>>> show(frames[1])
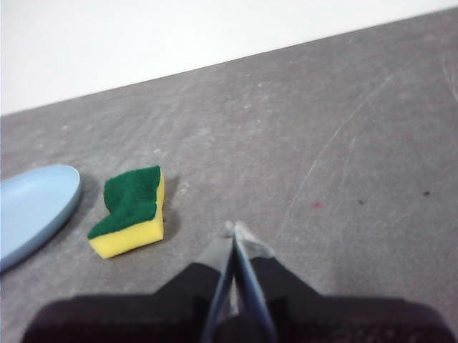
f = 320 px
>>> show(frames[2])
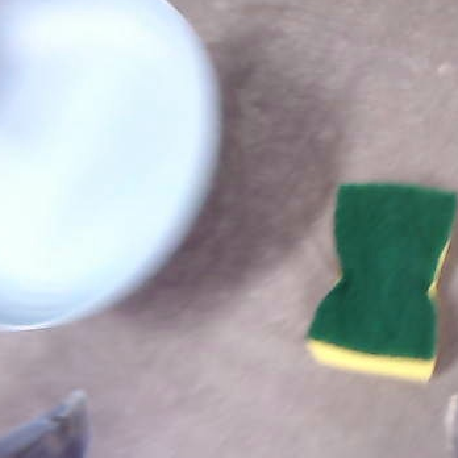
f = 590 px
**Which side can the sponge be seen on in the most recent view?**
right

